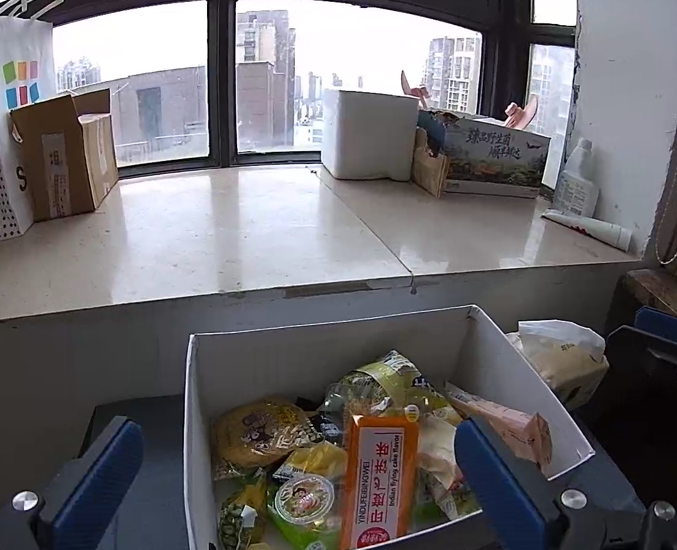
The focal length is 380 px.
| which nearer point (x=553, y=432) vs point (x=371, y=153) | point (x=553, y=432) |
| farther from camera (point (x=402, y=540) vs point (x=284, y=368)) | point (x=284, y=368) |
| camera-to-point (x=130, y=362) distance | 34.7 cm |
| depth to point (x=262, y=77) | 76.9 cm |
